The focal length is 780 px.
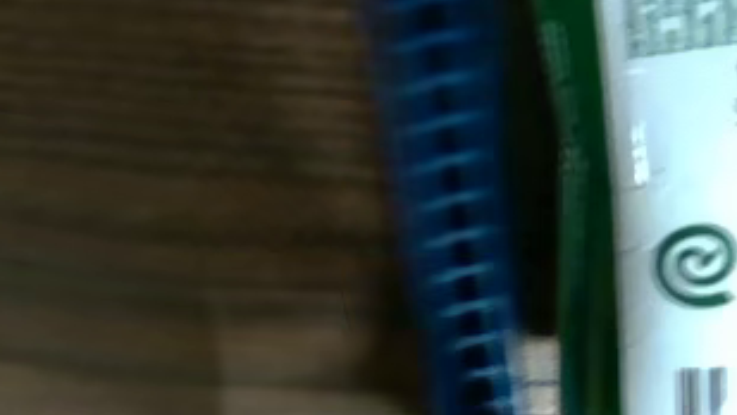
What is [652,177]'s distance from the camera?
66 mm

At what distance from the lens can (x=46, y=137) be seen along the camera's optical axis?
0.308ft

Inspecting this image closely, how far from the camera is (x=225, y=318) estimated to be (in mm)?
101

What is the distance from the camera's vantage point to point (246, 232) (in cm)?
9.8

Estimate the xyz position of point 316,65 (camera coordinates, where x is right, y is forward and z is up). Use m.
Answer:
(-0.006, 0.093, 0.017)

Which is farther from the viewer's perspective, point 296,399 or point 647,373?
point 296,399

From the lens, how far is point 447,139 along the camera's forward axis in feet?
0.306

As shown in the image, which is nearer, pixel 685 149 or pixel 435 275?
pixel 685 149

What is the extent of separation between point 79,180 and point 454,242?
4.7 centimetres

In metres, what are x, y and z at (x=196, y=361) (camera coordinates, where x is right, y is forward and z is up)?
(-0.023, 0.102, -0.021)

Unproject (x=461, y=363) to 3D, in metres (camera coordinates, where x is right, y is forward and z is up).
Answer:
(0.012, 0.100, -0.020)

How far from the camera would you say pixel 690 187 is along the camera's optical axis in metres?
0.066

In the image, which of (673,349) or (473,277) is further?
(473,277)

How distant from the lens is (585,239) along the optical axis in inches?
2.91

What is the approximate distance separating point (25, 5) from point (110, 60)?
0.012 metres

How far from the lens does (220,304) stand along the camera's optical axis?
100 millimetres

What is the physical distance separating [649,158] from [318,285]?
4.8 centimetres

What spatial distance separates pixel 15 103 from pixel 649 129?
7.2cm

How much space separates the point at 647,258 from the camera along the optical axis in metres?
0.068

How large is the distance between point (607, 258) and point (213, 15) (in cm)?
5.3
